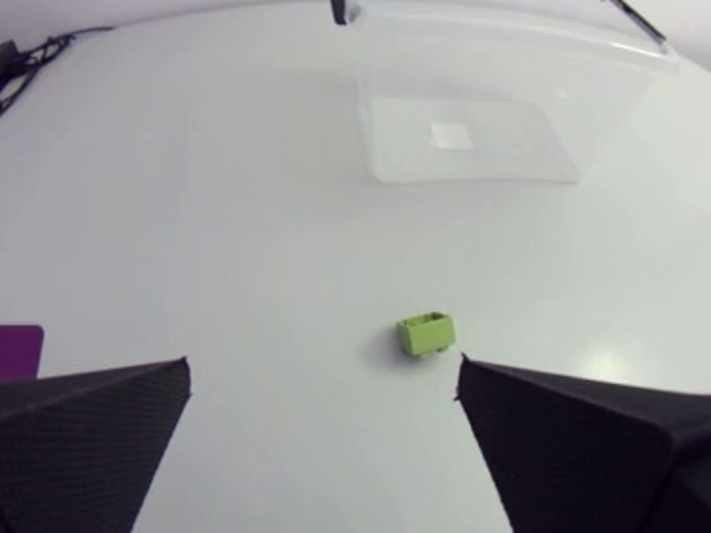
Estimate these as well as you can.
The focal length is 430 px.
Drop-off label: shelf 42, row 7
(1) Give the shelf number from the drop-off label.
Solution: 42
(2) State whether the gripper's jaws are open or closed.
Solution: Open
(3) Which is the more faraway one, the point at <135, 14> or the point at <426, 335>?
Solution: the point at <135, 14>
(4) From where the camera is, is the point at <471, 140> the more distant one compared to the point at <524, 437>? Return a boolean.
Solution: true
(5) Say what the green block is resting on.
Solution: A white table
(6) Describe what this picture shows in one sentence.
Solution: A small green block lies on a white table between two dark gripper fingers, with a clear plastic container behind it and a purple object at the left edge.
